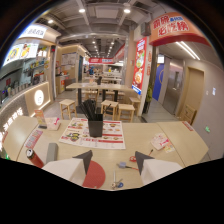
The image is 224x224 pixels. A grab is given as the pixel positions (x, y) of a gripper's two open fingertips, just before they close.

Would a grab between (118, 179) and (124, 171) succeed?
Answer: No

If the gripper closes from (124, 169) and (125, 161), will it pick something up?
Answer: Yes

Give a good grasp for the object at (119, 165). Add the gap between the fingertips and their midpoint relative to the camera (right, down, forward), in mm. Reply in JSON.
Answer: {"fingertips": [[117, 168], [126, 162]], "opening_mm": 56, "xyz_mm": [48, 258, 370]}

